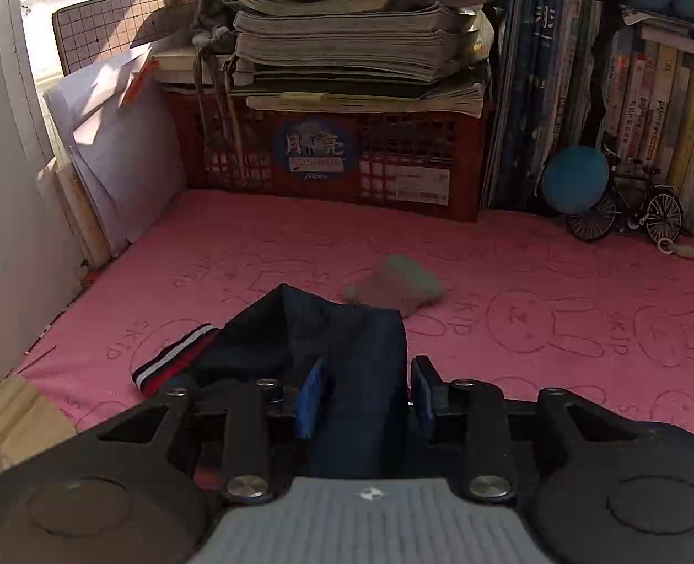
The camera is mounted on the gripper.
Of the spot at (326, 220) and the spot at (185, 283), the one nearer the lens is the spot at (185, 283).
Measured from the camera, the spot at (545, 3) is twenty-seven centimetres away.
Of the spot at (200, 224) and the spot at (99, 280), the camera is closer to the spot at (99, 280).
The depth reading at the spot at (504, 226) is forty centimetres.
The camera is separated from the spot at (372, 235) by forty centimetres.
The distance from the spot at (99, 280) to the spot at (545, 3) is fifty-one centimetres.
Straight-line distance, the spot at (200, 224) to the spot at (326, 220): fourteen centimetres.
